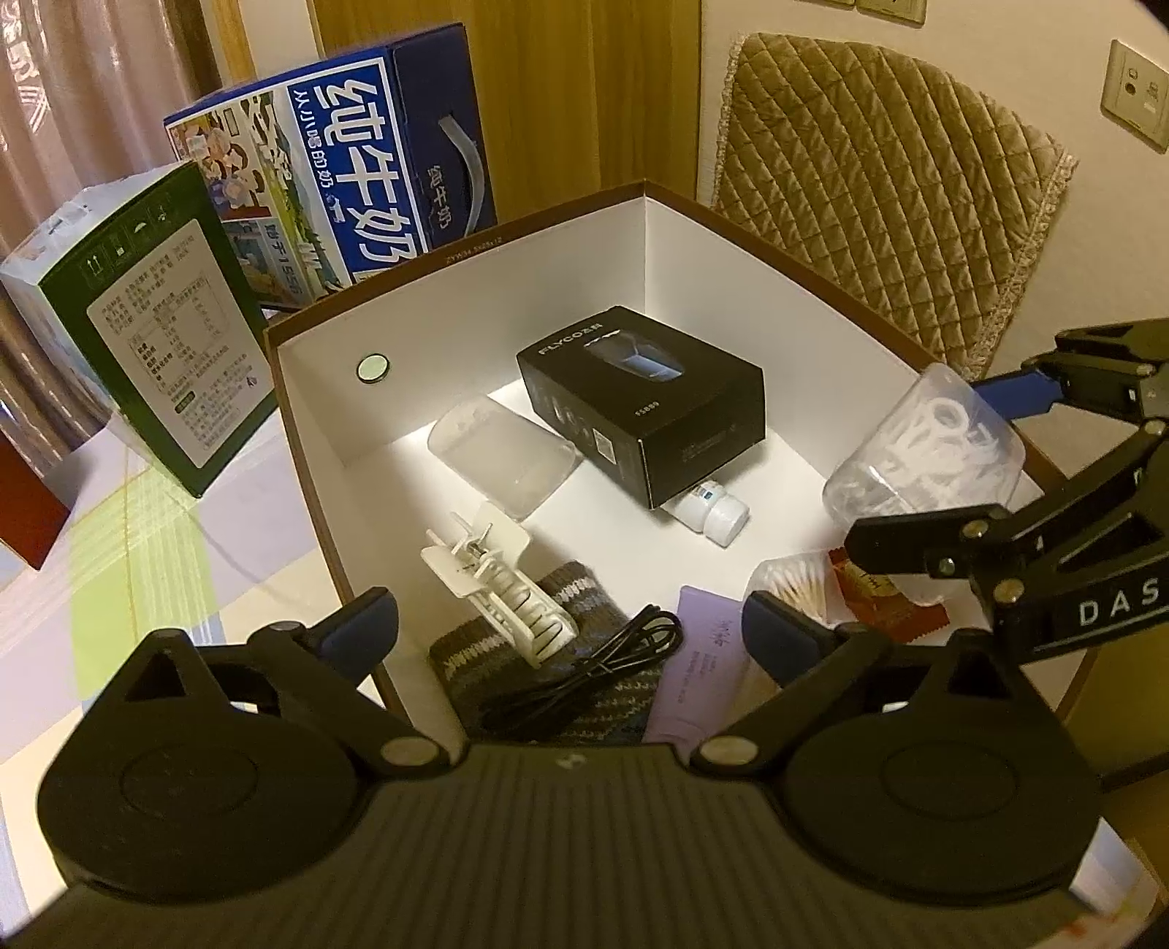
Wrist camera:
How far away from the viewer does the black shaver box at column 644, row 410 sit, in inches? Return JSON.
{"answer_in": 9.7}

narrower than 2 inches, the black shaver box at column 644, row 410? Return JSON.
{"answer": false}

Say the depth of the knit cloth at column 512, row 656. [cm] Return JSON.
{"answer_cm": 22.8}

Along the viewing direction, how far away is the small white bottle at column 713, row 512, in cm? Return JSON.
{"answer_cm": 26.7}

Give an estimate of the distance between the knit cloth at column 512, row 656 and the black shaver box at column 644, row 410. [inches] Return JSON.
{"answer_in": 4.9}

